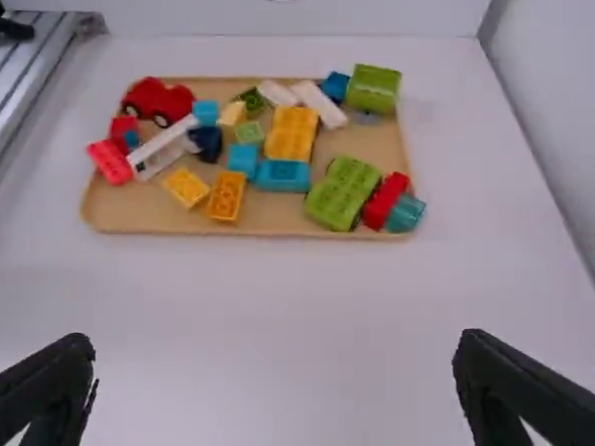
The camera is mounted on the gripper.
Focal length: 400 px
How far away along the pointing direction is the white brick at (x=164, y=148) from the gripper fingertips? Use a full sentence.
Moving straight along its axis, the tool tip reaches the level of the white brick at (x=164, y=148) after 385 millimeters.
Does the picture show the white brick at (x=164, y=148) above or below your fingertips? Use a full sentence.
The white brick at (x=164, y=148) appears above the fingertips in the picture.
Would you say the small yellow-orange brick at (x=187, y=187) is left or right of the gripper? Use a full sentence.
Relative to the end effector, the small yellow-orange brick at (x=187, y=187) falls on the left.
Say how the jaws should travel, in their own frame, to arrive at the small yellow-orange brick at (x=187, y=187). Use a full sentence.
Using the gripper's own axes, the move from the fingertips to the small yellow-orange brick at (x=187, y=187) is 100 millimeters left, 100 millimeters down and 341 millimeters forward.
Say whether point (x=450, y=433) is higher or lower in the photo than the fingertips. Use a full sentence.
Point (x=450, y=433) is lower in the photo.
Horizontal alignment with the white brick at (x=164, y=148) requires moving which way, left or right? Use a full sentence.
Aligning the TCP with the white brick at (x=164, y=148) requires a shift to the left.
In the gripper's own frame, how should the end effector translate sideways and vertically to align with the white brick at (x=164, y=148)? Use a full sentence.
The sideways and vertical offset from the gripper's axis to the white brick at (x=164, y=148) is 132 millimeters left and 69 millimeters down.
